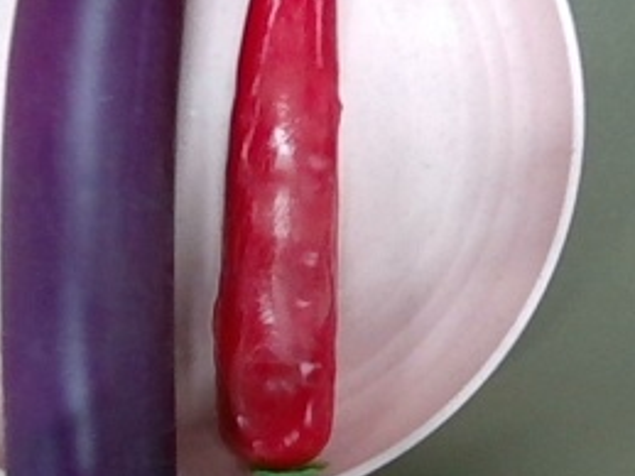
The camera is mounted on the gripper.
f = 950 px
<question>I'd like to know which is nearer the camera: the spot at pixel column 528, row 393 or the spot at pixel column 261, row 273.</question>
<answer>the spot at pixel column 261, row 273</answer>
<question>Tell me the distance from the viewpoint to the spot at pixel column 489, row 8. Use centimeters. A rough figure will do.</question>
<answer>approximately 24 centimetres</answer>
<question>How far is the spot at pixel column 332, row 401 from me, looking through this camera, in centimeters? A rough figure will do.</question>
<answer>approximately 23 centimetres</answer>
